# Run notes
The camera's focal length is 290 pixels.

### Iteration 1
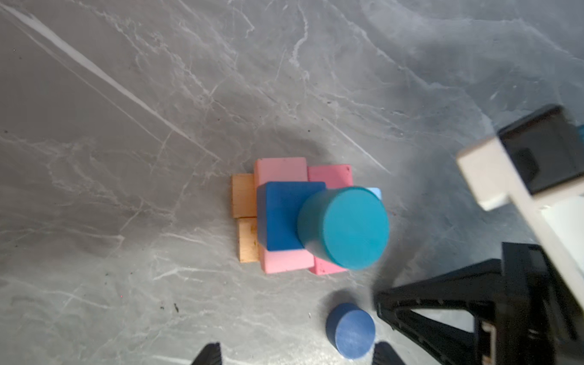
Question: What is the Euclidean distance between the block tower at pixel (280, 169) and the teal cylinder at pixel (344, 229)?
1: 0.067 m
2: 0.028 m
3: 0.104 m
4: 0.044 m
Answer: 1


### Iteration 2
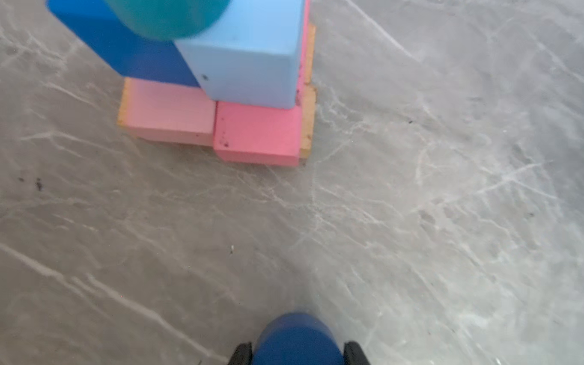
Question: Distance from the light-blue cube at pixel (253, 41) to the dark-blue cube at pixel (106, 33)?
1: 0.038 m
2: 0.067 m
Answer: 1

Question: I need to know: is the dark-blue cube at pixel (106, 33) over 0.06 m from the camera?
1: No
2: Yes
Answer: 2

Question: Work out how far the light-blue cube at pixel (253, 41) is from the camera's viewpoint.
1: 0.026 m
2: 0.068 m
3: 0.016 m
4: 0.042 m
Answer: 2


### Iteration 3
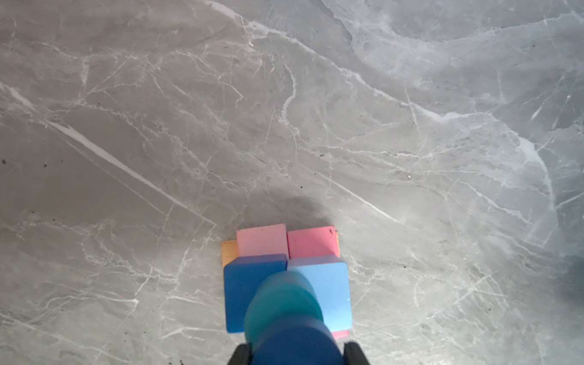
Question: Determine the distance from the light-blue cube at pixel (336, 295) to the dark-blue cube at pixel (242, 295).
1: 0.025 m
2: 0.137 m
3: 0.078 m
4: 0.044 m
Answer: 4


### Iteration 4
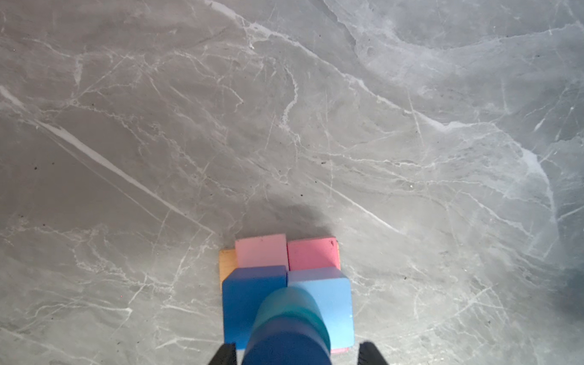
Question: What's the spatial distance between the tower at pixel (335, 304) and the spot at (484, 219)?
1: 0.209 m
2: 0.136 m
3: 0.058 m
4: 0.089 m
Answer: 2

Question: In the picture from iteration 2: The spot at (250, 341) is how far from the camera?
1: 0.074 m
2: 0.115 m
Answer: 2

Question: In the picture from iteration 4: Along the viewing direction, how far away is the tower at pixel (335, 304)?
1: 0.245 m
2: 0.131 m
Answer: 2

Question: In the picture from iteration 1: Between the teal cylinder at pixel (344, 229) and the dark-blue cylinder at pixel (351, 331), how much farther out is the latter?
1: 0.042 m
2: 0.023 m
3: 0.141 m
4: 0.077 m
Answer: 4

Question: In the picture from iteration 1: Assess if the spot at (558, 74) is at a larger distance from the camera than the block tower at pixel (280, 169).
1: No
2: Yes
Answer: 2

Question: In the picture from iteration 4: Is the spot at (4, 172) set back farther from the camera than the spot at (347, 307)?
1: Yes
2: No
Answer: 1

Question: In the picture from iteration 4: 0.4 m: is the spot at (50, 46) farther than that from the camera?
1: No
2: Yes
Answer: 1

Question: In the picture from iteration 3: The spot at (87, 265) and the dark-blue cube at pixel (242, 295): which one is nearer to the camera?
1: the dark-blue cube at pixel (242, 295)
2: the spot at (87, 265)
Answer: 1

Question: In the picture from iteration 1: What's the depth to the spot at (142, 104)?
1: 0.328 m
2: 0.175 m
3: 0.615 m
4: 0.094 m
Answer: 2

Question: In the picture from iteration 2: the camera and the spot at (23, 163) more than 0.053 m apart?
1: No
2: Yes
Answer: 2

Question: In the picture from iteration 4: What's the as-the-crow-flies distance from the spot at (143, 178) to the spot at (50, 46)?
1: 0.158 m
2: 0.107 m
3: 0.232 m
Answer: 2

